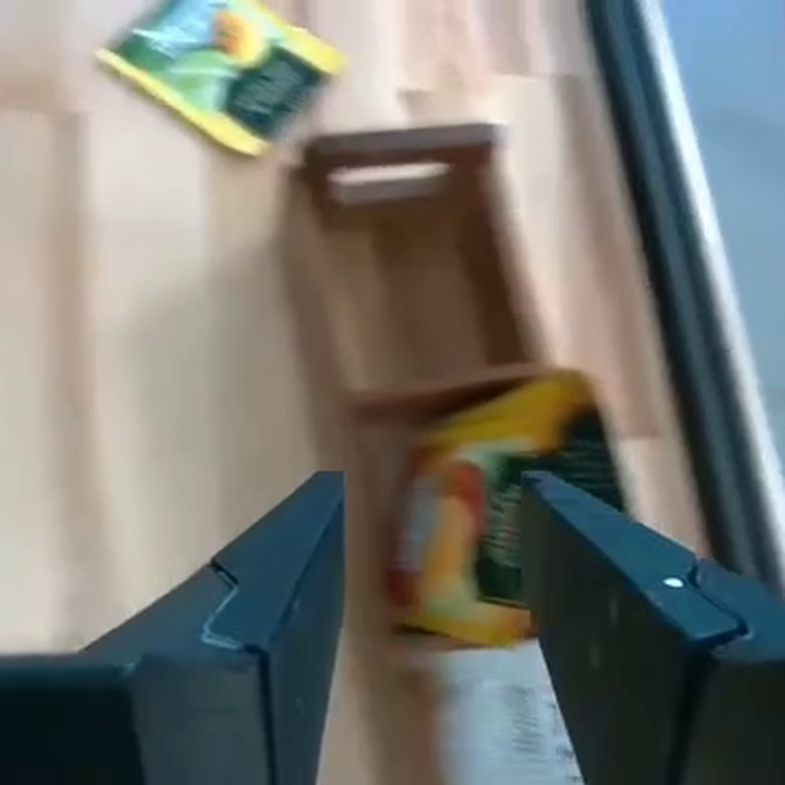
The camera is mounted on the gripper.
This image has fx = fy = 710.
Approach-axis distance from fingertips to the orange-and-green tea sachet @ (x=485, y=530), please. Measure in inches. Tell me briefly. About 3.3 inches, forward only.
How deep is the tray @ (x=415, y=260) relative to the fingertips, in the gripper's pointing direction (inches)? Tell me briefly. 7.4 inches in the pointing direction.
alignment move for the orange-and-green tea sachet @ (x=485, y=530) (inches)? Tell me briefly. Needs 0.8 inches right and 2.3 inches down to point at the orange-and-green tea sachet @ (x=485, y=530).
